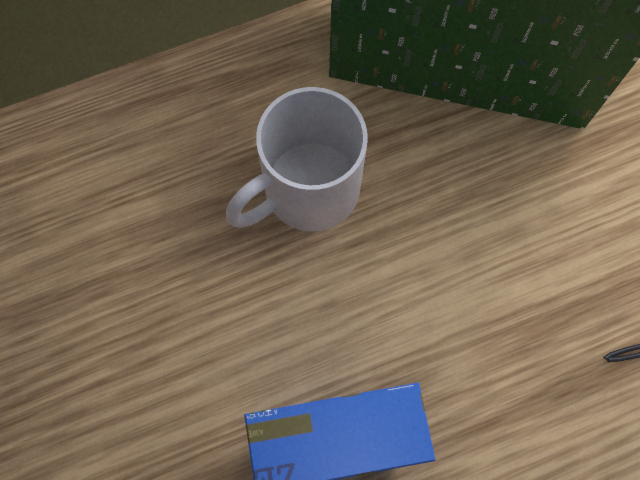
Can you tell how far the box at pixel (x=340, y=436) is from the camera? approx. 15.0 inches
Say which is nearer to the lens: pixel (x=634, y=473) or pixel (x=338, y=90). pixel (x=634, y=473)
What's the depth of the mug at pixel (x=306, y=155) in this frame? approx. 23.9 inches
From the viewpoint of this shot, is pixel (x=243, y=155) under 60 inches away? yes
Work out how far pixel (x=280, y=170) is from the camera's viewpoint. approx. 23.8 inches
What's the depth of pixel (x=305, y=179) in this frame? approx. 23.7 inches
